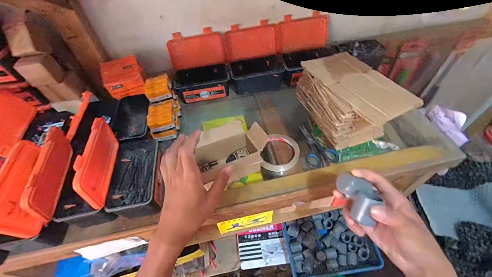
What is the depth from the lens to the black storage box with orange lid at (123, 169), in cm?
38.9
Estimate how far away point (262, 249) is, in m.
0.773
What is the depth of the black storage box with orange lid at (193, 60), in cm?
57.8
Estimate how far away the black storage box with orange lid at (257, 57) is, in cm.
59.1
